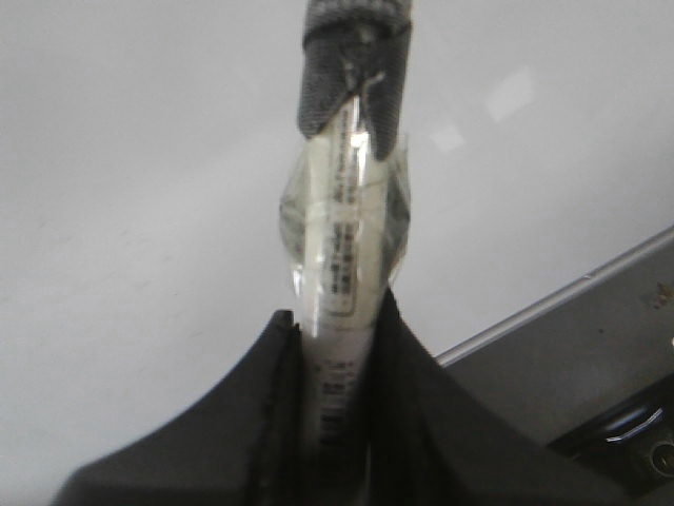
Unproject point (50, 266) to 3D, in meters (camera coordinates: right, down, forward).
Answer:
(-0.159, 0.020, 0.288)

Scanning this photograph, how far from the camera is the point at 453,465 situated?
6.4 cm

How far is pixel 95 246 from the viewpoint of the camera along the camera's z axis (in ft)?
0.941

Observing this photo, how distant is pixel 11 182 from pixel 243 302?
0.483 feet

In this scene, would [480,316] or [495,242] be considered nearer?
[495,242]

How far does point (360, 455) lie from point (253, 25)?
7.71 inches

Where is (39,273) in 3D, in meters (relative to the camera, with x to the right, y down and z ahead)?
(-0.166, 0.024, 0.289)

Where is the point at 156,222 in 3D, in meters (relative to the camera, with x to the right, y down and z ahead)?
(-0.101, -0.004, 0.287)

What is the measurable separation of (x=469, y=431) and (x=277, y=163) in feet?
0.744

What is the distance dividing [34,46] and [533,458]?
0.241m

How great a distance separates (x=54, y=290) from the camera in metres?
0.298

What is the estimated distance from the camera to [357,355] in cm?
10.2

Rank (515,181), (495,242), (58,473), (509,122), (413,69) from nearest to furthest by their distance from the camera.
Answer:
1. (413,69)
2. (509,122)
3. (515,181)
4. (495,242)
5. (58,473)

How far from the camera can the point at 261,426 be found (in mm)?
71

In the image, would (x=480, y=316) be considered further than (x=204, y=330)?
Yes

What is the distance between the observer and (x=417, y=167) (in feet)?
1.012

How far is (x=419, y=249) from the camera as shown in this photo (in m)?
0.349

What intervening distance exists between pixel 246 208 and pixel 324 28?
0.713ft

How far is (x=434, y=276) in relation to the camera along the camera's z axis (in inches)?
14.54

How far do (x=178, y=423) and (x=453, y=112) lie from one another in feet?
0.833

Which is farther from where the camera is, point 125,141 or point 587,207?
point 587,207

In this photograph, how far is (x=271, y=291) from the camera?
339mm

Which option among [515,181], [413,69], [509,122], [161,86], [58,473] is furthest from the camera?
[58,473]
